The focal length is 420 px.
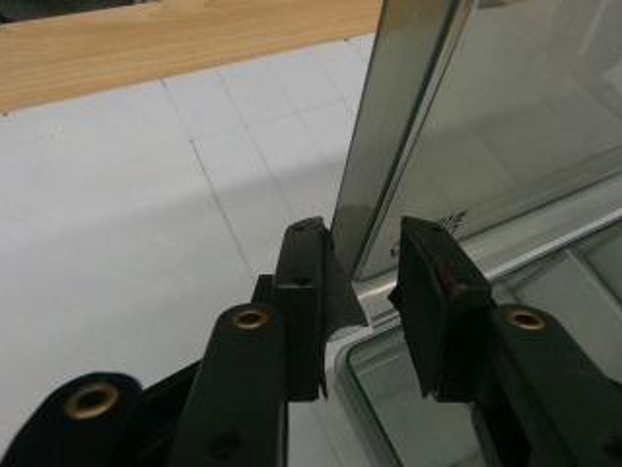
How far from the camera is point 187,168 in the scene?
0.211 meters

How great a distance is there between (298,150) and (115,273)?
0.107 metres

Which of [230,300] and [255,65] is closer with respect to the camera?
[230,300]

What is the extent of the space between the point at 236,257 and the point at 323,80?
127 mm

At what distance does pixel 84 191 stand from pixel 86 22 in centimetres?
15.4

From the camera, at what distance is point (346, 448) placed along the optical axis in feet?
0.509

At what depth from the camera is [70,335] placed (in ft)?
0.541

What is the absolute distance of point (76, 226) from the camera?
0.189 metres

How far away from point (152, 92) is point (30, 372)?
0.152 m

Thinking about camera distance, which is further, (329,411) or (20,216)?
(20,216)

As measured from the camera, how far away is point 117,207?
0.196 metres

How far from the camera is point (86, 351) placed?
0.163 m

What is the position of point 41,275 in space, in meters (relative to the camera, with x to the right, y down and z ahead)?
(-0.112, 0.017, 0.176)

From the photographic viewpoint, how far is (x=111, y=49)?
0.267m

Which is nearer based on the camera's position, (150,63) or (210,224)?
(210,224)

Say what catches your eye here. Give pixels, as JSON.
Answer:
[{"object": "lid", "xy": [510, 117]}]

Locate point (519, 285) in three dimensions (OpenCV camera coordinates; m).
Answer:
(0.093, 0.023, 0.185)

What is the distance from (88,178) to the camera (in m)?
0.202
